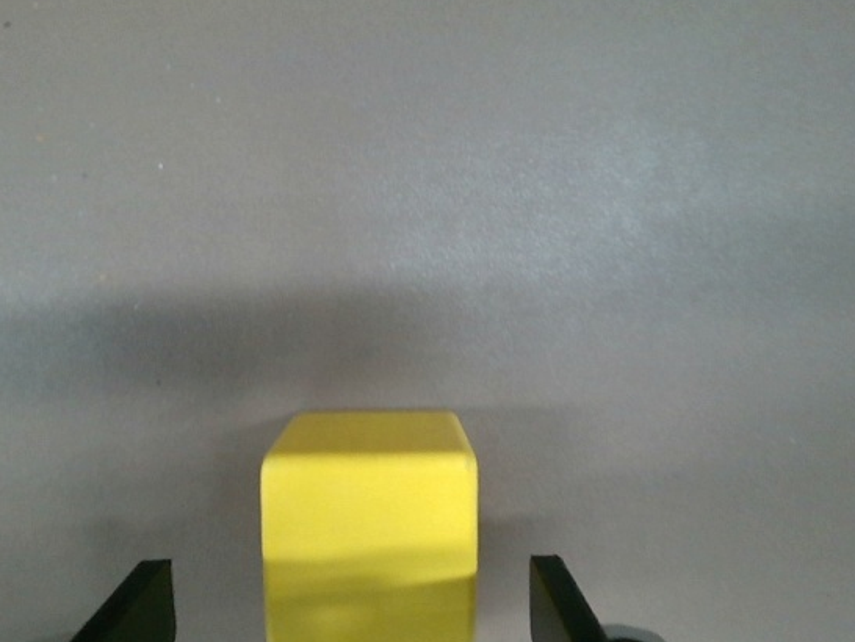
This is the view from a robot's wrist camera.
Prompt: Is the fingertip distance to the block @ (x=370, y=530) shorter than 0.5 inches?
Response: no

